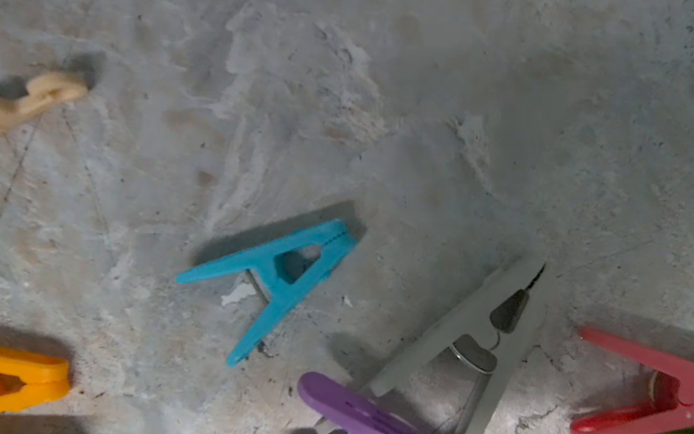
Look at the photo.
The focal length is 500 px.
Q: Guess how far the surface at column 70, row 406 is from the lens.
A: 15.8cm
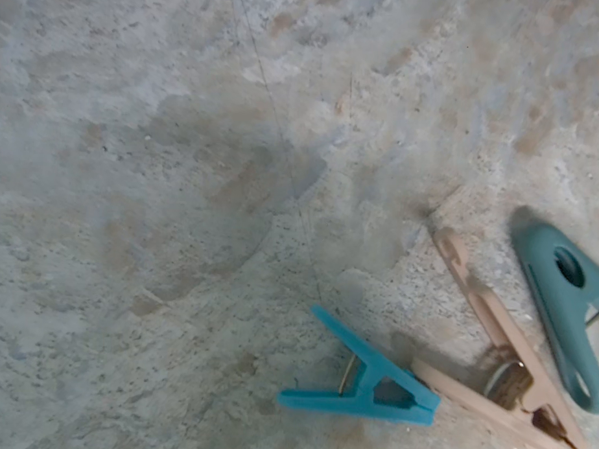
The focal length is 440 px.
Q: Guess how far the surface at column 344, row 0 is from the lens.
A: 14.6cm
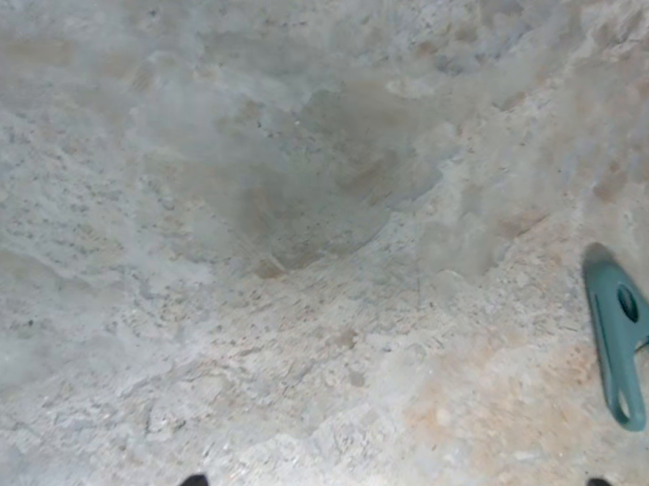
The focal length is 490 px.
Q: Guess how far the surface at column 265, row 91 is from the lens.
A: 16.5cm
